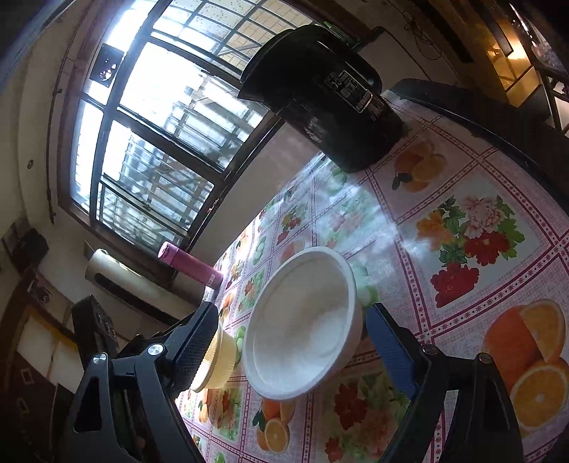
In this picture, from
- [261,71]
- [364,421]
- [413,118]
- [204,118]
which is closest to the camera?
[364,421]

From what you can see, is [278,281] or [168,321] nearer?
[278,281]

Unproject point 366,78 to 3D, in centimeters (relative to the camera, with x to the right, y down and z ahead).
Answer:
(13.2, -29.0, 28.1)

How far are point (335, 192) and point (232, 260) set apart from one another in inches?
16.81

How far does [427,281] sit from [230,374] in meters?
0.317

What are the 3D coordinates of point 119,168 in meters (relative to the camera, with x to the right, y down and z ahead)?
(-1.398, -0.629, 1.309)

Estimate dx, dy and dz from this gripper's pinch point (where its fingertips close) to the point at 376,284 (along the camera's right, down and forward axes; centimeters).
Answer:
(7.9, 0.0, 6.3)

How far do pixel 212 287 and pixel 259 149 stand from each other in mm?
811

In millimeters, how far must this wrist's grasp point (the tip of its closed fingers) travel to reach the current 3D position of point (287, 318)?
125

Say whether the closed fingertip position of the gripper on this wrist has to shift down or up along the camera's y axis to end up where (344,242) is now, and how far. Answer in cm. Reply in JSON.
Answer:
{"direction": "up", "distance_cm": 4.0}

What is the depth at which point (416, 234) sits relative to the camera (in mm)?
178

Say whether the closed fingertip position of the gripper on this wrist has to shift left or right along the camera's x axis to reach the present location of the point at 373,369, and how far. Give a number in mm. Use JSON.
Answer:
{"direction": "right", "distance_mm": 65}

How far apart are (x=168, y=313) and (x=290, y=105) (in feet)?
6.624

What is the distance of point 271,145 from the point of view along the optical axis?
1.090 m

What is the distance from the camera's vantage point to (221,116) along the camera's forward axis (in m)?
1.112

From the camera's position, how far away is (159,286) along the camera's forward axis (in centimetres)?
189.5

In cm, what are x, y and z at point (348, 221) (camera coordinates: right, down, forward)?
(7.7, -3.1, 28.1)

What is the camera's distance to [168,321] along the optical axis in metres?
1.748

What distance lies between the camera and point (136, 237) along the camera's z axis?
70.85 inches

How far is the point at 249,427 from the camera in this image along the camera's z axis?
8.05 inches

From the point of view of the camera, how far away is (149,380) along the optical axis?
1.97 inches

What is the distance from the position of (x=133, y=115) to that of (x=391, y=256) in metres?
1.728

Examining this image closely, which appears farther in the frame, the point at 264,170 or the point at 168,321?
the point at 168,321

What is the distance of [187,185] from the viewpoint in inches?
56.46

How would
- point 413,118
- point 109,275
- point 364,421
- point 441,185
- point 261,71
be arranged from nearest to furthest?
point 364,421
point 441,185
point 261,71
point 413,118
point 109,275

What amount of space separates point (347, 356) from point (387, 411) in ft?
0.183

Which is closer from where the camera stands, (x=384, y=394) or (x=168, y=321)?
(x=384, y=394)
